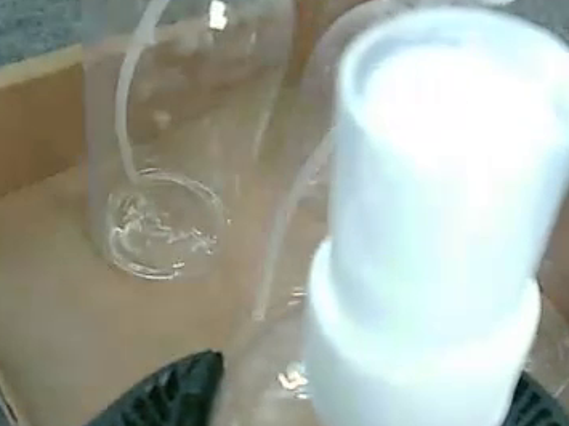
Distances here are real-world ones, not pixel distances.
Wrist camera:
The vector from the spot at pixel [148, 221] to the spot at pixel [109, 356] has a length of 37 mm.
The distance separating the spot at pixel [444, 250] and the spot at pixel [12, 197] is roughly 162 mm.
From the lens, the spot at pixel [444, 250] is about 78 mm away.
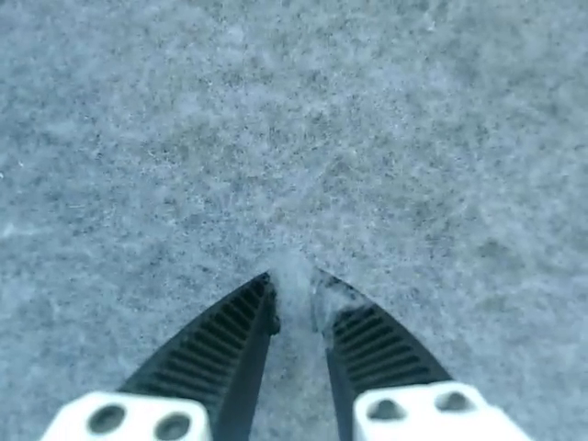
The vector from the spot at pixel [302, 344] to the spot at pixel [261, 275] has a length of 25 mm.
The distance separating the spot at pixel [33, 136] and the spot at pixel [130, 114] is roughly 35 mm.
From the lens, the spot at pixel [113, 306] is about 136 mm away.
